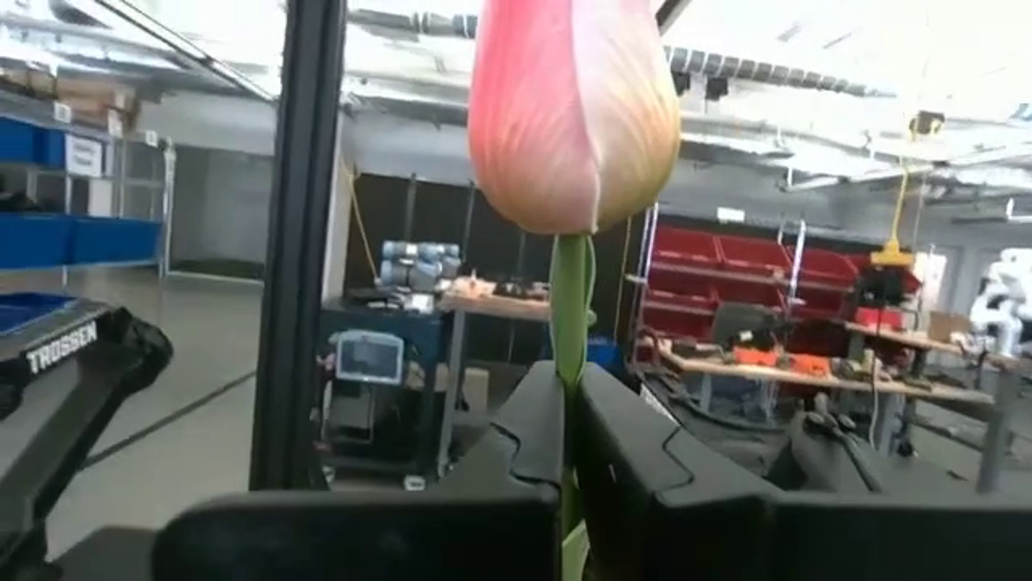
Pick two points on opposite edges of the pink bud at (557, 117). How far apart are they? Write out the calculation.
Actual span ≈ 3.6 cm
Edge pixels: (470, 117), (679, 117)
Span in pixels = 679 − 470 = 209 px
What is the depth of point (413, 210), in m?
3.92
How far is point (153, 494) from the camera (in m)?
2.17
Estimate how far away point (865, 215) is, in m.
4.48
